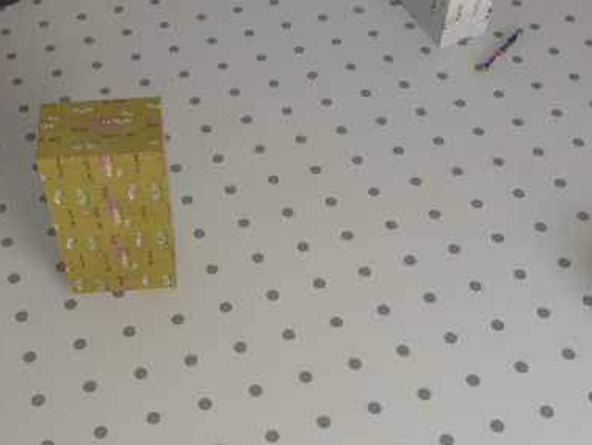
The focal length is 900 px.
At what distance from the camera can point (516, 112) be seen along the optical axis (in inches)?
37.84

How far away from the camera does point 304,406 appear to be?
0.728 m

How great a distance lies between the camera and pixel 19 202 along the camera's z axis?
85.5 centimetres

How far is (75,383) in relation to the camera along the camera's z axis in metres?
0.731
